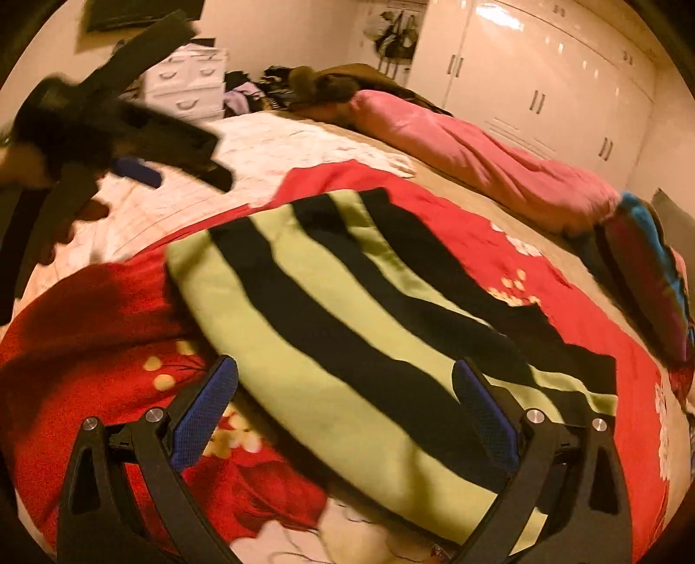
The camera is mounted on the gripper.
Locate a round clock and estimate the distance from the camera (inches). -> not in view
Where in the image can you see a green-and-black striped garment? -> (348, 330)
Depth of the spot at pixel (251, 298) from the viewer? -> 6.7 in
